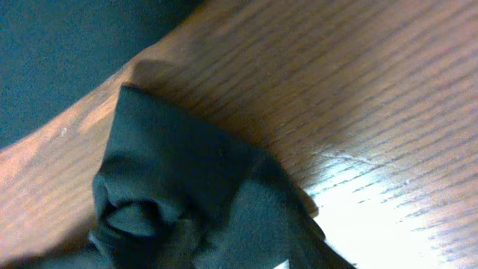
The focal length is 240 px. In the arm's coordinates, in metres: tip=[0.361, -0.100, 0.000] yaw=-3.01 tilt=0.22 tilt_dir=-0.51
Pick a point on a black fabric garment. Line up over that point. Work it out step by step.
Black fabric garment: at (202, 209)
Spot straight below the gripper: (240, 208)
Gap right in the picture ≈ -0.017 m
Gap up in the picture ≈ -0.002 m
Picture right, in the arm's axes = (cos(yaw), sin(yaw)) = (cos(-3.01), sin(-3.01)) = (-0.991, -0.131)
Picture up, in the arm's axes = (-sin(yaw), cos(yaw)) = (0.131, -0.991)
Move = gap right * picture right + gap up * picture up = -0.017 * (-0.991, -0.131) + (-0.002) * (0.131, -0.991) = (0.017, 0.004) m
Target = tip + move = (0.361, -0.100) + (0.017, 0.004) = (0.378, -0.096) m
Distance to move = sqrt(0.017^2 + 0.004^2) = 0.017 m
Lined up before the move (within 0.02 m)? 0.017 < 0.02, so yes
